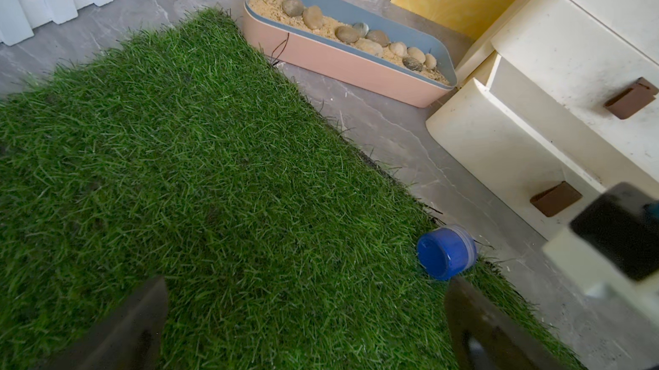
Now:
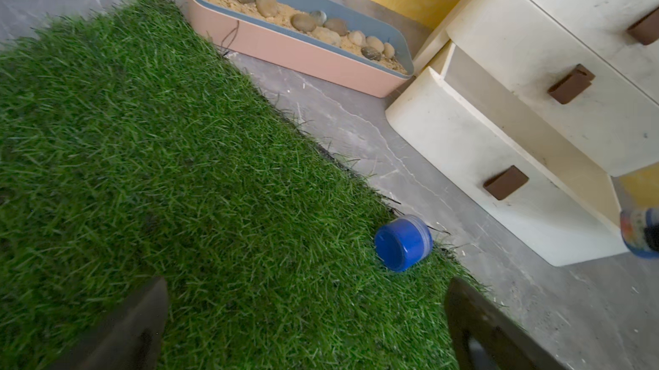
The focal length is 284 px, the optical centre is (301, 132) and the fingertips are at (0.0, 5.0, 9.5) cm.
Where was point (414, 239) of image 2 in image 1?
[458, 249]
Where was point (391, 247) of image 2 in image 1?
[434, 255]
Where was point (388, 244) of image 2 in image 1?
[431, 252]
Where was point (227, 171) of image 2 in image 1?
[278, 172]
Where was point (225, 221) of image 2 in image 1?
[277, 218]
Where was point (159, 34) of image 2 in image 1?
[218, 45]
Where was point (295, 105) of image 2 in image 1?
[338, 112]
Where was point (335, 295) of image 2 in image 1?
[378, 296]
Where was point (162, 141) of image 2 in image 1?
[222, 141]
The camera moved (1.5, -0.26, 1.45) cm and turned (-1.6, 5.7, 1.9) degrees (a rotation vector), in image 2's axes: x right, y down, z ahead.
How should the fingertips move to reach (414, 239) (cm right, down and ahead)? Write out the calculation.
In image 1: (458, 249)
Lens distortion: small
With the camera's turn undone = (458, 249) rotated by (1.6, -5.7, -1.9) degrees = (425, 230)
Parallax in x = 425 - 414 = 11 px
Pixels from centre = 425 - 301 = 124 px
Depth = (focal length · move right - pixels from centre · move ahead) / parallax = (284 · 1.5 - 124 · 1.45) / 11 = (426 - 179.8) / 11 = 246.2 / 11 = 22.4 cm
Right of the camera ≈ 8.9 cm
Down from the camera ≈ 7.9 cm
From the fingertips = (right, down, depth) - fingertips = (8.9, 7.9, 22.4) - (0.0, 5.0, 9.5) = (8.9, 2.9, 12.9) cm
Is that point where the fingertips would close? no
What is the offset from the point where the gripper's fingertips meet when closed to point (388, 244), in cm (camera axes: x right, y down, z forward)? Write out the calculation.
In image 1: (431, 252)
Lens distortion: small
With the camera's turn undone = (431, 252) rotated by (1.6, -5.7, -1.9) degrees = (401, 235)
Parallax in x = 401 - 388 = 13 px
Pixels from centre = 401 - 301 = 100 px
Depth = (focal length · move right - pixels from centre · move ahead) / parallax = (284 · 1.5 - 100 · 1.45) / 13 = (426 - 145) / 13 = 281 / 13 = 21.6 cm
Right of the camera ≈ 6.6 cm
Down from the camera ≈ 8.0 cm
From the fingertips = (right, down, depth) - fingertips = (6.6, 8.0, 21.6) - (0.0, 5.0, 9.5) = (6.6, 3.0, 12.1) cm
Is that point where the fingertips would close? no
